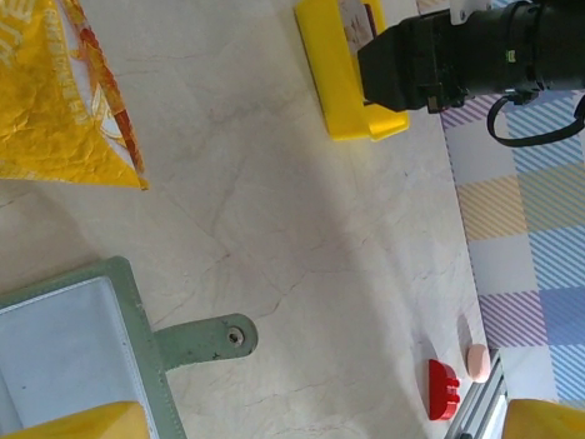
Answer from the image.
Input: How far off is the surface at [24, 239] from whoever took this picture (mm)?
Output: Approximately 203 millimeters.
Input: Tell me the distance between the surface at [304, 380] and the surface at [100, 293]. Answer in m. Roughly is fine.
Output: Approximately 0.17 meters.
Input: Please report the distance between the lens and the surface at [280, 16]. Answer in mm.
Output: Approximately 385 millimeters.
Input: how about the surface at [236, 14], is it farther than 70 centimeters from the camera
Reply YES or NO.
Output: NO.
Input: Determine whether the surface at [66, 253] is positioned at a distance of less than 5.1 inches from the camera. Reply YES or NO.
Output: NO.
